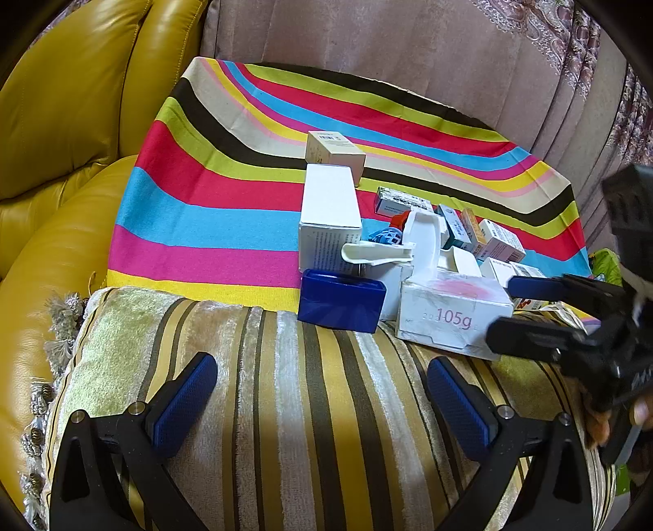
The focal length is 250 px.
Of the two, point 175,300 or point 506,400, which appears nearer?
point 506,400

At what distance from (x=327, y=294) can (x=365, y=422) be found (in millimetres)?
75

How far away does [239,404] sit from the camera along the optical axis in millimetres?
88

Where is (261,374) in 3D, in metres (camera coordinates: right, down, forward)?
(-0.026, 0.040, 0.101)

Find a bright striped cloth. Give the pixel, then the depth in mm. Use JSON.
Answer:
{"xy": [225, 184], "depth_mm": 279}

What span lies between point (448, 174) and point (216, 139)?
466mm

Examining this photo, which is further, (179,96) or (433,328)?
(179,96)

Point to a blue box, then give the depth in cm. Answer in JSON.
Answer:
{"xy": [341, 304], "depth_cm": 14.3}

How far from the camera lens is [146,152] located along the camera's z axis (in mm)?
191

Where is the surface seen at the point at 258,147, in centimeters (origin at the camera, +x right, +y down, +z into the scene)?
(-10.2, -21.6, 35.3)

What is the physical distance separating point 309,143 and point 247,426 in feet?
1.172

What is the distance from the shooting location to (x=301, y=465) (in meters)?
0.073

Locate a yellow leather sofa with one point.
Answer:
[61,123]

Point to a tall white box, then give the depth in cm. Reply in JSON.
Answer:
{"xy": [329, 204], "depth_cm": 14.9}

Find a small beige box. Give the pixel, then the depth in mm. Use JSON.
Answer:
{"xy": [335, 153], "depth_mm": 277}

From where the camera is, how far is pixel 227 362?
0.104m

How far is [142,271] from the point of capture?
180 mm

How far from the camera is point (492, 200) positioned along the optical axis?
1.444 ft

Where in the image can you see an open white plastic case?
(425, 241)

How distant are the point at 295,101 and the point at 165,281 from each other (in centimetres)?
51.3

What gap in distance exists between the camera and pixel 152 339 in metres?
0.105

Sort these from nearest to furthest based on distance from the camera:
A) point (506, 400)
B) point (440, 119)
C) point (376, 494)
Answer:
point (376, 494), point (506, 400), point (440, 119)

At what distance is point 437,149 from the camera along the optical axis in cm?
56.4
